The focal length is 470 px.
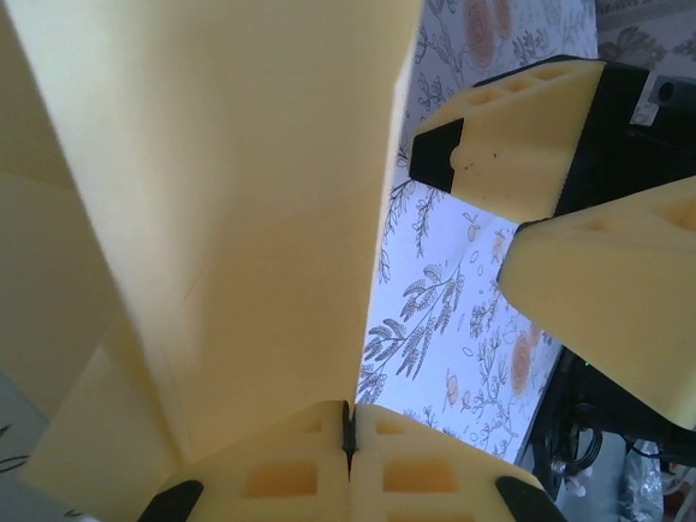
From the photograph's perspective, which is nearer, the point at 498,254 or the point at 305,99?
the point at 305,99

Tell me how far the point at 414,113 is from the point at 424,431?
0.446ft

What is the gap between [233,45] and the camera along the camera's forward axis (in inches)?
4.34

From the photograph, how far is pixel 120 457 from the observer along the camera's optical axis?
0.09 meters

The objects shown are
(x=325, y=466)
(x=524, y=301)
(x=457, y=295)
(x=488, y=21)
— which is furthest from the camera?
(x=488, y=21)

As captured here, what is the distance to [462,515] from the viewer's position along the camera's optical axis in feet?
0.19

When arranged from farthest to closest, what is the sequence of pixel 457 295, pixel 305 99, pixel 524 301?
pixel 457 295, pixel 305 99, pixel 524 301

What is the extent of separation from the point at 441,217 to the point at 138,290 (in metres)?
0.14

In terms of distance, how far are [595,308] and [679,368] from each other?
1.5cm

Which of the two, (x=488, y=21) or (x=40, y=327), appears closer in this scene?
(x=40, y=327)

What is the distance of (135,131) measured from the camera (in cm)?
8.6

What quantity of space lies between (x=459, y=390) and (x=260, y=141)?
0.16 metres

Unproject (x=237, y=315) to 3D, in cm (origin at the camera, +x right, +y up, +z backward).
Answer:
(-2.7, -1.3, -11.4)

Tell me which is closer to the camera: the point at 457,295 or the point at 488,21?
the point at 457,295

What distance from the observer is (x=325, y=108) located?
0.451 ft

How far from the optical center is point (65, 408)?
82 mm

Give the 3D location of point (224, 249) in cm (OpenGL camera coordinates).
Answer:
(-2.9, 0.3, -11.0)

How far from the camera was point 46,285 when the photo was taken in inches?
3.11

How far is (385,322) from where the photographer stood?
0.17 meters

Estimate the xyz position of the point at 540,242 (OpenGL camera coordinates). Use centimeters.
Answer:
(3.4, 0.3, -8.3)

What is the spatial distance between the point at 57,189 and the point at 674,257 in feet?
0.33

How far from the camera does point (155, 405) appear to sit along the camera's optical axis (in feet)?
0.31

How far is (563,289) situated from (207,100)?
0.08 metres
